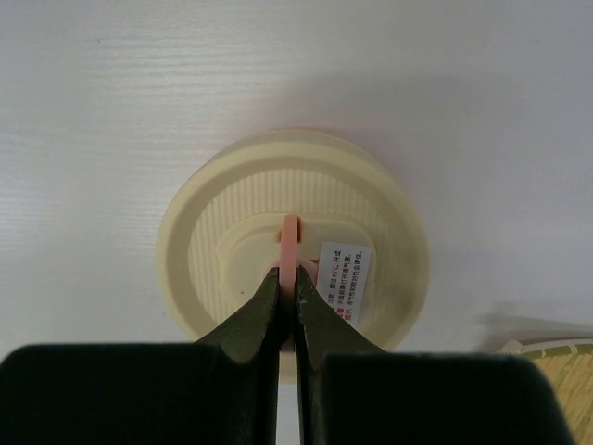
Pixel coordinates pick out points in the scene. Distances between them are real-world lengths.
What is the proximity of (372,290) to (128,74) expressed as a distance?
16.3cm

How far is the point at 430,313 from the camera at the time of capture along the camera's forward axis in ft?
0.766

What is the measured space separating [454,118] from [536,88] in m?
0.043

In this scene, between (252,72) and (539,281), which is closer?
(252,72)

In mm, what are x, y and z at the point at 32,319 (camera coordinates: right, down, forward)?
(-175, 62, 238)

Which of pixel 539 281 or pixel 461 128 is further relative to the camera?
pixel 539 281

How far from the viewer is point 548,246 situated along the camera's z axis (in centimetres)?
21.7

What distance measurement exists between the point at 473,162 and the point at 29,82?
24.2cm

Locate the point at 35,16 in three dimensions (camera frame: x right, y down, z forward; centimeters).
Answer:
(-12.9, -10.3, 17.8)

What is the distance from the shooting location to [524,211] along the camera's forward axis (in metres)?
0.210

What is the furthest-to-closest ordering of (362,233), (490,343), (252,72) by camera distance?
1. (490,343)
2. (252,72)
3. (362,233)

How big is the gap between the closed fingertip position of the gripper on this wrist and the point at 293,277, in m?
0.019

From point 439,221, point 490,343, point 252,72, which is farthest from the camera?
point 490,343

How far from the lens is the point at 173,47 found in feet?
0.597

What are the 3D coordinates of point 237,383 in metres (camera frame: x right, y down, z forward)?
(-0.007, 0.018, 0.042)

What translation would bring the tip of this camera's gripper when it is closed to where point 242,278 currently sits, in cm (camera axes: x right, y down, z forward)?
(-1.9, 0.2, 0.4)

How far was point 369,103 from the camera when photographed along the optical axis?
0.190 m

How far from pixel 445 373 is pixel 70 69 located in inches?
8.74

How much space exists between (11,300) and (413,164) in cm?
26.5

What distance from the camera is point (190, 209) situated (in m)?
0.144

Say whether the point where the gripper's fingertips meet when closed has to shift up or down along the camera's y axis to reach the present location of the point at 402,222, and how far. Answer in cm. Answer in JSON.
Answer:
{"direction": "up", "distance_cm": 2.1}

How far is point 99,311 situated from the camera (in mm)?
235

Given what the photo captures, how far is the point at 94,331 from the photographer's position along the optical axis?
24.0cm

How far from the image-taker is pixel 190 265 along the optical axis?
15.7 centimetres

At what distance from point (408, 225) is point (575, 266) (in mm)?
153

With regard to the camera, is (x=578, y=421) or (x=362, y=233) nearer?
(x=362, y=233)

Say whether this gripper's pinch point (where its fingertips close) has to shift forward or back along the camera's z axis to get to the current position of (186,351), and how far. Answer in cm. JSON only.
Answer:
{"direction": "back", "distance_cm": 11.5}
